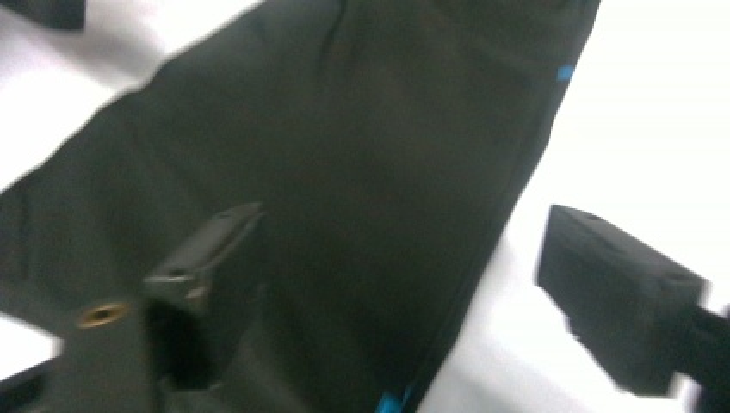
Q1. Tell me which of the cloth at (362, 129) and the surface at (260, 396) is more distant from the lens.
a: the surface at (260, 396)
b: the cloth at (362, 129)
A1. b

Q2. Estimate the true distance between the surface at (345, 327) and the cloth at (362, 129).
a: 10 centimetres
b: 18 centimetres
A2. a

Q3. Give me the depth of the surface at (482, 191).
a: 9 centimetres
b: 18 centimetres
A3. b

